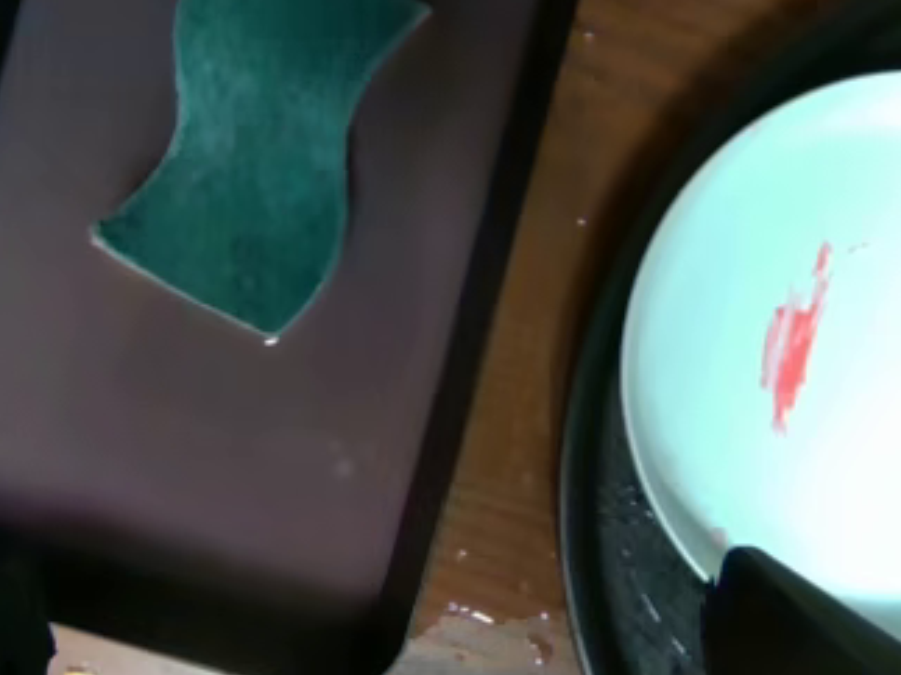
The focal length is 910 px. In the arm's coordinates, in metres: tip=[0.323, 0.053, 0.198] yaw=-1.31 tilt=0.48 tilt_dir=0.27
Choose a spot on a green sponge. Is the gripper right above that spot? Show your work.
Green sponge: pixel (294, 20)
Where the gripper would land: (377, 389)
Error right in the picture ≈ -0.027 m
Error up in the picture ≈ 0.114 m
Picture right, in the arm's axes = (cos(yaw), sin(yaw)) = (cos(-1.31), sin(-1.31)) = (0.258, -0.966)
Picture up, in the arm's axes = (-sin(yaw), cos(yaw)) = (0.966, 0.258)
Move = error right × picture right + error up × picture up = -0.027 × (0.258, -0.966) + 0.114 × (0.966, 0.258) = (0.103, 0.055) m
New position = tip + move = (0.323, 0.053) + (0.103, 0.055) = (0.426, 0.108) m
Length of the move = √(0.103² + 0.055²) = 0.117 m
Lined up (within 0.02 m)? 0.117 ≥ 0.02, so no
